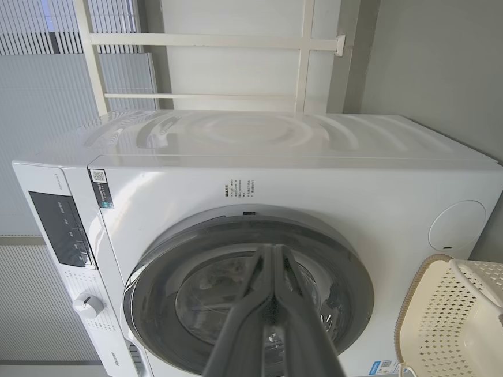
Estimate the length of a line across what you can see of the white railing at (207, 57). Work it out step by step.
True span ≈ 78.9 cm
Opposite edges: (85, 57), (308, 57)
Span in the image = 308 - 85 = 223 px
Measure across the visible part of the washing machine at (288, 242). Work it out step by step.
True span ≈ 75.6 cm
Opposite edges: (49, 250), (478, 237)
Span in the image = sqrt((478 - 49)^2 + (250 - 237)^2) = 429 px
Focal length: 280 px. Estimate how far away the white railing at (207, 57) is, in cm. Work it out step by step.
Depth = focal length * true span / span in the image = 280 * 78.9 / 223 = 99.1 cm
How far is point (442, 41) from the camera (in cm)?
61.5
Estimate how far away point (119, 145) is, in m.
0.473
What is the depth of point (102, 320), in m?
0.575
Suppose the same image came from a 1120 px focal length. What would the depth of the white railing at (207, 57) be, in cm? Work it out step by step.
Depth = focal length * true span / span in the image = 1120 * 78.9 / 223 = 396.3 cm
